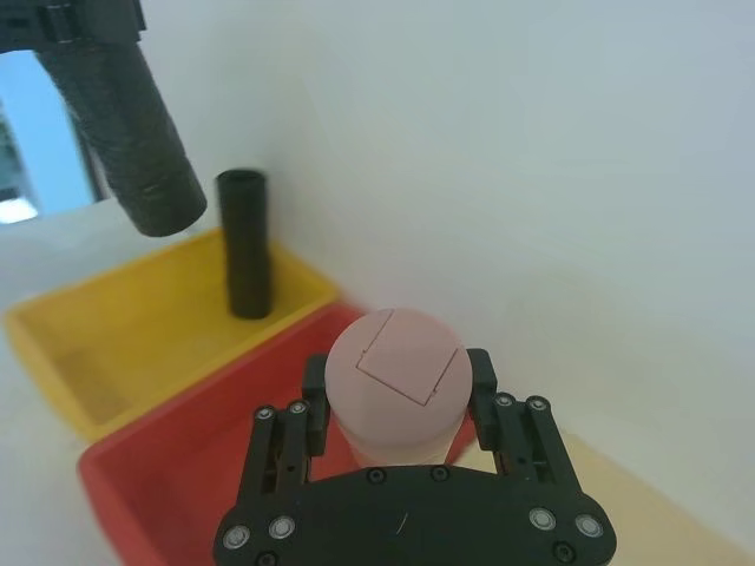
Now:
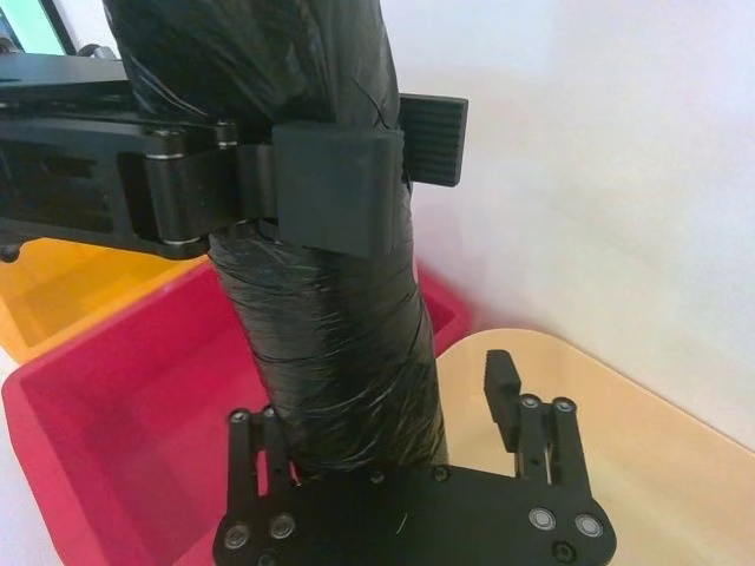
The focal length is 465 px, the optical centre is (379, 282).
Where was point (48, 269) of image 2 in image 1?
[73, 339]
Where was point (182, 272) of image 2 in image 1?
[233, 359]
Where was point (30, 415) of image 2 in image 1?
[110, 494]
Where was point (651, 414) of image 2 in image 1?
[634, 498]
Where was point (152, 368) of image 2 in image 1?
[193, 446]
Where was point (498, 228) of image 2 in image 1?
[516, 342]
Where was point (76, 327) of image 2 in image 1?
[139, 407]
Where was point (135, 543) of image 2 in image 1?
out of view
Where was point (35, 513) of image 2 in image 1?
out of view
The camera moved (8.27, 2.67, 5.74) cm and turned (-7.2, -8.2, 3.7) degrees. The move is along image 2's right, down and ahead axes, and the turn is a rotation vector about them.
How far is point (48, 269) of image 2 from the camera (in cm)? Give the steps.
Match in image 1: (73, 339)
Lens distortion: small
Without the rotation = (73, 339) rotated by (7.2, 8.2, -3.7) degrees = (165, 294)
Shift in x = 165 - 48 = 117 px
Pixels from centre = 165 - 379 = -214 px
Depth = (focal length * move right - pixels from centre * move ahead) / shift = (465 * 8.27 - (-214) * 5.74) / 117 = (3845.55 - (-1228.36)) / 117 = 5073.91 / 117 = 43.4 cm
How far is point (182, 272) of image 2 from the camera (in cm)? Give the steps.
Match in image 1: (233, 359)
Lens distortion: small
Without the rotation = (233, 359) rotated by (7.2, 8.2, -3.7) degrees = (308, 305)
Shift in x = 308 - 182 = 126 px
Pixels from centre = 308 - 379 = -71 px
Depth = (focal length * move right - pixels from centre * move ahead) / shift = (465 * 8.27 - (-71) * 5.74) / 126 = (3845.55 - (-407.54)) / 126 = 4253.09 / 126 = 33.8 cm
